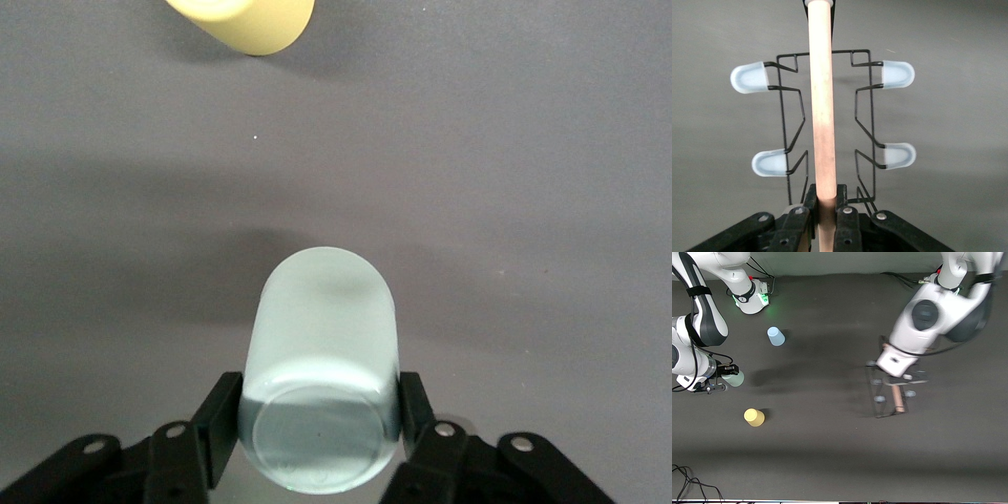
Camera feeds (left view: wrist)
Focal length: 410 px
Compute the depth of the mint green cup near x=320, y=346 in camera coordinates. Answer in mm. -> 133 millimetres
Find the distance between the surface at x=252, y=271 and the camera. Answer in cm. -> 32.1 centimetres
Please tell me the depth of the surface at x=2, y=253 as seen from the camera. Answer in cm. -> 30.8 centimetres
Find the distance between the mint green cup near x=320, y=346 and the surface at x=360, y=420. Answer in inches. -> 1.0 inches
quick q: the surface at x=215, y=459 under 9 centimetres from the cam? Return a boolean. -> false
